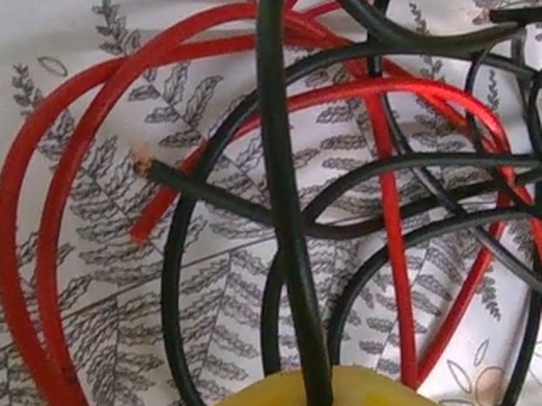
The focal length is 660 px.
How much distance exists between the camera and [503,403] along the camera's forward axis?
0.158m

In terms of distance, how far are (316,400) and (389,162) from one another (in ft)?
0.228

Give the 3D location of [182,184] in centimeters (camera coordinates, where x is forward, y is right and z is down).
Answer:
(11.6, -1.5, -0.3)

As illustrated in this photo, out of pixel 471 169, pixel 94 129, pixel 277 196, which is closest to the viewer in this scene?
pixel 277 196

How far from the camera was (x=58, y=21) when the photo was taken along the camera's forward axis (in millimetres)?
117

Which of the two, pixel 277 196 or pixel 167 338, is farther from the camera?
pixel 167 338

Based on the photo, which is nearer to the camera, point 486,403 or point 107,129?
point 107,129

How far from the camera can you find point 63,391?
11.2cm

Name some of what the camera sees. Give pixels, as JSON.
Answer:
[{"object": "black cable", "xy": [277, 182]}]

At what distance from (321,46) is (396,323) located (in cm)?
6.3

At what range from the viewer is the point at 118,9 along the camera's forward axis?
122mm

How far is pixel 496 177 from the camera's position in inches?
6.04

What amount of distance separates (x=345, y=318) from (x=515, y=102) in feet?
0.241

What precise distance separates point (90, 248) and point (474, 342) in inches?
3.62

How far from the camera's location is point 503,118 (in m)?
0.164

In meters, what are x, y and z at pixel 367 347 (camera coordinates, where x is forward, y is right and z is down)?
(0.144, 0.021, 0.031)

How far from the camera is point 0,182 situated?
0.351ft

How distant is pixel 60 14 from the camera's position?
11.8 centimetres
